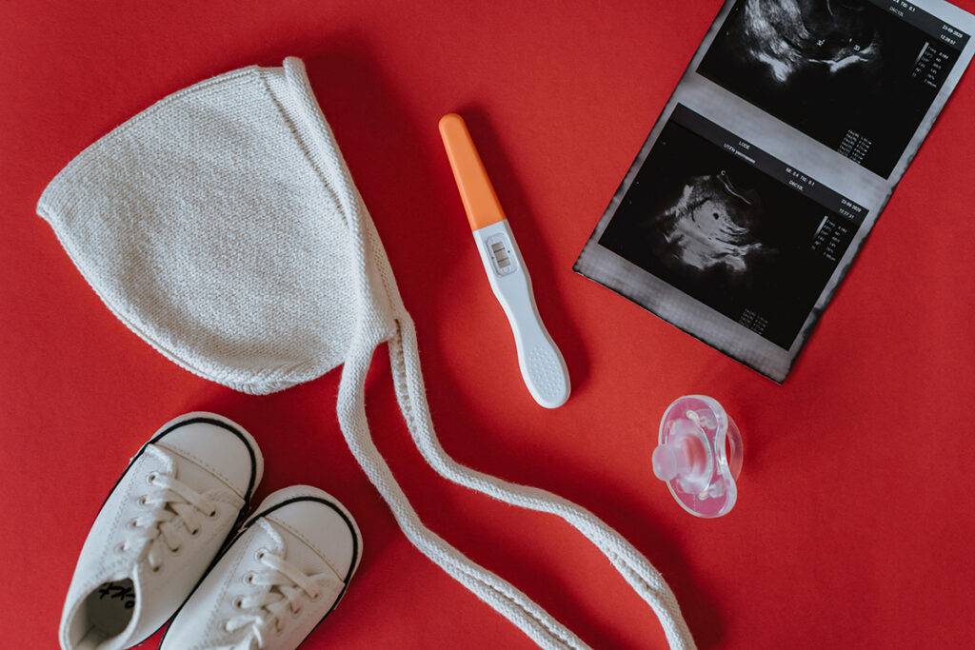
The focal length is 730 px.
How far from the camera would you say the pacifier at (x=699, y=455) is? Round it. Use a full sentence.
The pacifier at (x=699, y=455) sits 32 centimetres from the camera.
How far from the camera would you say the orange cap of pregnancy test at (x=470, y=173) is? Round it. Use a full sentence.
The orange cap of pregnancy test at (x=470, y=173) sits 33 centimetres from the camera.
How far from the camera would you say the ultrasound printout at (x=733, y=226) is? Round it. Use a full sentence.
The ultrasound printout at (x=733, y=226) sits 33 centimetres from the camera.
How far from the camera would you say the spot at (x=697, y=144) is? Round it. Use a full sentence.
The spot at (x=697, y=144) sits 34 centimetres from the camera.
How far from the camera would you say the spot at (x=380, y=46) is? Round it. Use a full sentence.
The spot at (x=380, y=46) sits 34 centimetres from the camera.
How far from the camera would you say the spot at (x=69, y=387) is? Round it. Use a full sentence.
The spot at (x=69, y=387) sits 33 centimetres from the camera.
